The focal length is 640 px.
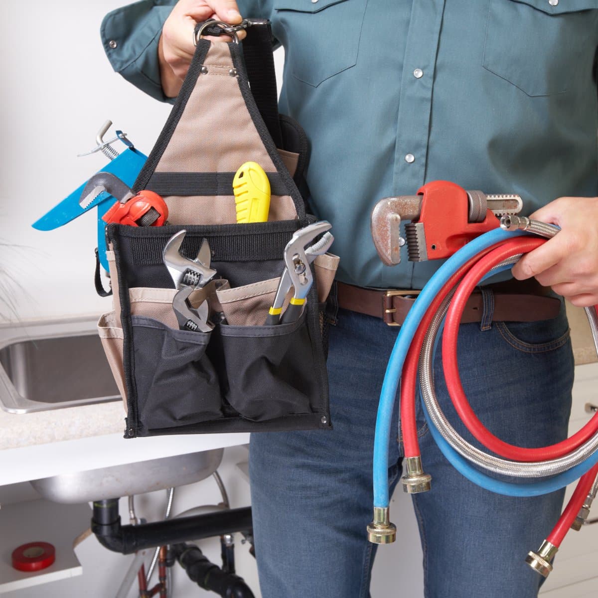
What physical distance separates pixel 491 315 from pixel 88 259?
113 centimetres

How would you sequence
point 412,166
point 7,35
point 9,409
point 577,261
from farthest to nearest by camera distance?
point 7,35 → point 9,409 → point 412,166 → point 577,261

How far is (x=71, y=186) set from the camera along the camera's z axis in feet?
5.13

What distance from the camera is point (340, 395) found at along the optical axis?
84 centimetres

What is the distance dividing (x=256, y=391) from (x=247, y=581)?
1.34 m

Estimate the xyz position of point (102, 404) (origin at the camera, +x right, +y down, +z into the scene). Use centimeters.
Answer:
(-33, 18, 106)

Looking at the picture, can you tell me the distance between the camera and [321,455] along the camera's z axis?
84 centimetres

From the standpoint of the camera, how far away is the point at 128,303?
72 cm

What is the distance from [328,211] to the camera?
0.82 meters

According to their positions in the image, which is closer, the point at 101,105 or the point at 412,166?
the point at 412,166

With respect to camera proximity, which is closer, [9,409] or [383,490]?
[383,490]

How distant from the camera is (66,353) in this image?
4.97ft

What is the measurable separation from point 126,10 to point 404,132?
0.40 m

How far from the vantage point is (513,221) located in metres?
0.63

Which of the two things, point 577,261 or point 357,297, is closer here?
point 577,261

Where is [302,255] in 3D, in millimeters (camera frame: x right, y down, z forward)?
(4, -45, 662)

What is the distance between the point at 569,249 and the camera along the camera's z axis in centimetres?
63

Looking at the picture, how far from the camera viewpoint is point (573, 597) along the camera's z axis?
5.25 feet

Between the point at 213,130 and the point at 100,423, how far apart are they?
0.55m

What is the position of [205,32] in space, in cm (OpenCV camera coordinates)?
(-11, -30, 72)

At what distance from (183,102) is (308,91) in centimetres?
18

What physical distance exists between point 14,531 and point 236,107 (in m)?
1.27

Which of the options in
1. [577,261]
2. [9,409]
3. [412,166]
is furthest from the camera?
[9,409]
